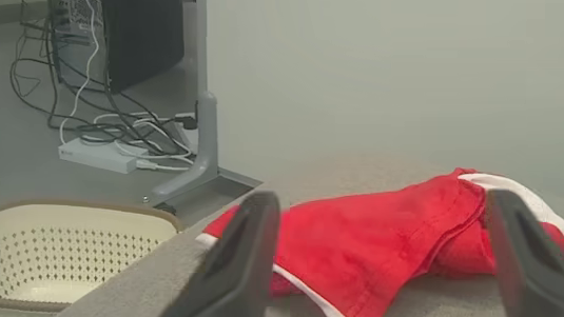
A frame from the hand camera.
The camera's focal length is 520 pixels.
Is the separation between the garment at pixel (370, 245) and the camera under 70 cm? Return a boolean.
true
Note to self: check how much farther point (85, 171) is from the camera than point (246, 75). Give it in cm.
approximately 22.1 cm
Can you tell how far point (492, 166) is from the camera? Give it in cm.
approximately 78.4 cm
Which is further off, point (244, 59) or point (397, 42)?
point (244, 59)
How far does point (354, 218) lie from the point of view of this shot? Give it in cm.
approximately 34.0 cm
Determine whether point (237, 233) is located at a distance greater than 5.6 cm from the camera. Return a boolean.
true
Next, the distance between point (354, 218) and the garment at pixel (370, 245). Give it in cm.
approximately 3.8 cm
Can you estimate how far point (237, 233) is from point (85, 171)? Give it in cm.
approximately 120.5 cm
